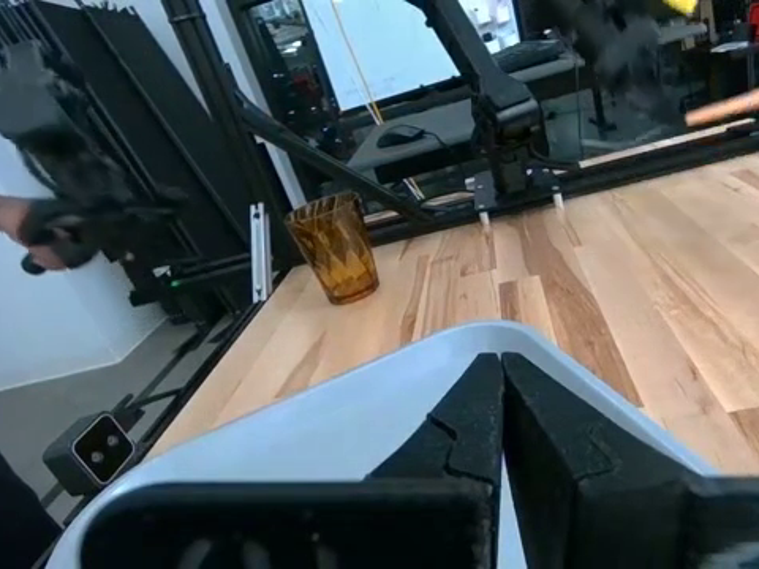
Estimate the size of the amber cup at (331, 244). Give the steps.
True size ≈ 12.8 cm
Endpoints: (320, 200), (346, 303)
Size in pixels = √((346 - 320)² + (303 - 200)²) = 106 px
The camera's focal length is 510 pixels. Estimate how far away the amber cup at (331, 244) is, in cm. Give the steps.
Depth = focal length · true size / size in pixels = 510 · 12.8 / 106 = 61.6 cm
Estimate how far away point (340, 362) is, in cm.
49.6
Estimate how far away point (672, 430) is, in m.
0.31
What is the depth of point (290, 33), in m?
3.23
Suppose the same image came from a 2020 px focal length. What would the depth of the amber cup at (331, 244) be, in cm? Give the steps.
Depth = focal length · true size / size in pixels = 2020 · 12.8 / 106 = 243.9 cm
